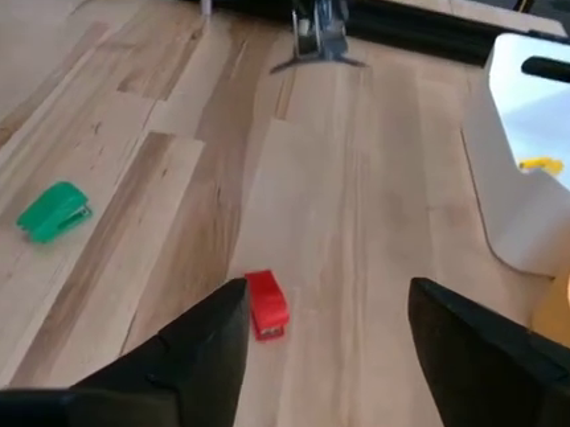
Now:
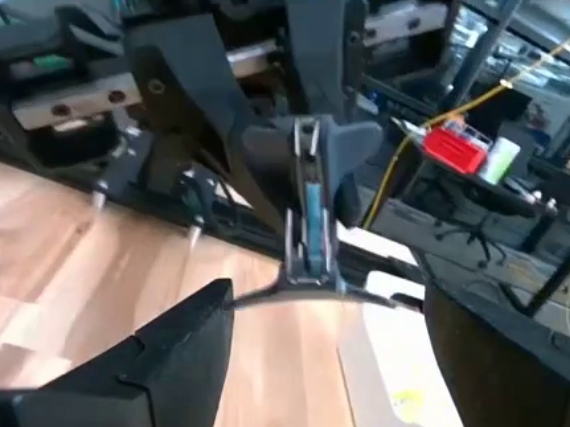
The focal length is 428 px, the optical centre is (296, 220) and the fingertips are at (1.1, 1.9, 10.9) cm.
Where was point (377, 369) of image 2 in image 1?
[501, 132]
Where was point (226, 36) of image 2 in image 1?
out of view
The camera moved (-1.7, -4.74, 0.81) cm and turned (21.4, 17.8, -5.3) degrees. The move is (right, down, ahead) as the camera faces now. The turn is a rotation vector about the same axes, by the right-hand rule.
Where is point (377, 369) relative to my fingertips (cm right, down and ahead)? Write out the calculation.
Match in image 1: (501, 132)
Lens distortion: small
With the camera's turn undone = (501, 132) rotated by (-21.4, -17.8, 5.3) degrees = (353, 307)
Disparity in y = 307 - 369 = -62 px
Pixels from centre = 307 - 220 = 87 px
Depth = (focal length * move down - pixels from centre * move ahead) / disparity = (428 * (-4.74) - 87 * 0.81) / (-62) = (-2028.72 - 70.47) / (-62) = -2099.19 / (-62) = 33.9 cm
Right of the camera = (x - centre x) * depth / focal length = (377 - 296) * 33.9 / 428 = 6.4 cm
Down from the camera = (y - centre y) * depth / focal length = (369 - 220) * 33.9 / 428 = 11.8 cm
Offset = (right, down, depth) - fingertips = (6.4, 11.8, 33.9) - (1.1, 1.9, 10.9) = (5.3, 9.9, 23.0) cm
Would the fingertips close on that exact spot? no
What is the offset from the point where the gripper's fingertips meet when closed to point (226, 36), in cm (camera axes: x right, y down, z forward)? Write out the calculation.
Match in image 1: out of view, so can't triangulate
Estimated depth ~ 15.6 cm
Right of the camera = (x - centre x) * depth / focal length = (226 - 296) * 15.6 / 428 = -2.6 cm
Down from the camera = (y - centre y) * depth / focal length = (36 - 220) * 15.6 / 428 = -6.7 cm
Offset = (right, down, depth) - fingertips = (-2.6, -6.7, 15.6) - (1.1, 1.9, 10.9) = (-3.7, -8.6, 4.7) cm
Would the fingertips close on that exact spot? no
